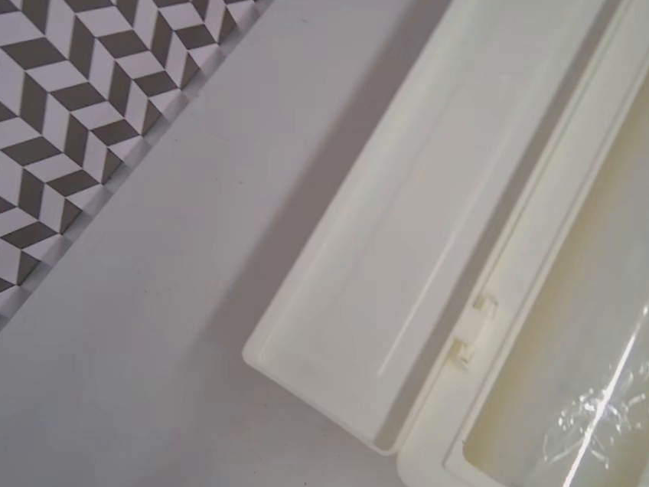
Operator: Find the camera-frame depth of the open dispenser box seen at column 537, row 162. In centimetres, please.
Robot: 22.8 centimetres
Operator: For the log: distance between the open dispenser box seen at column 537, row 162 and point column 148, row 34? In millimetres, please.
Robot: 311 millimetres
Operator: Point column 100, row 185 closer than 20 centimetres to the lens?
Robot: No
